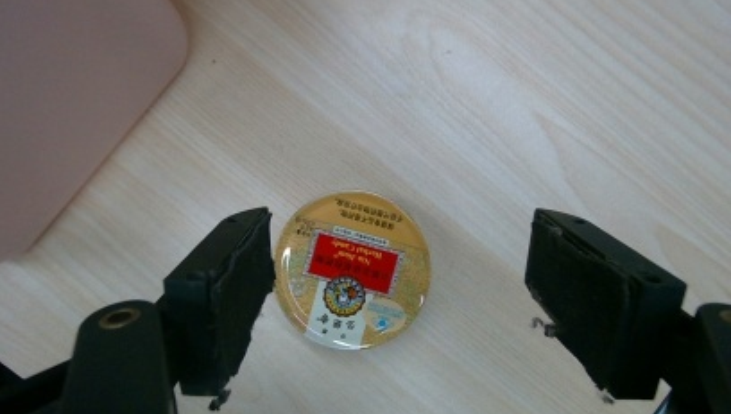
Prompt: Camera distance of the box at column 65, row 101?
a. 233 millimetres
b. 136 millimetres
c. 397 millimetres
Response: b. 136 millimetres

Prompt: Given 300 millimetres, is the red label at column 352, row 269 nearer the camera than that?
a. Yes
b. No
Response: a. Yes

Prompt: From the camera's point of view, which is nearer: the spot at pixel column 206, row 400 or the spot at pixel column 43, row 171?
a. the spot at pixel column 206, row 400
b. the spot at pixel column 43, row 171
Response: b. the spot at pixel column 43, row 171

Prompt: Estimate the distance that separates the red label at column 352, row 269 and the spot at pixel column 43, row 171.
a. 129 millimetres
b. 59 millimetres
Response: a. 129 millimetres

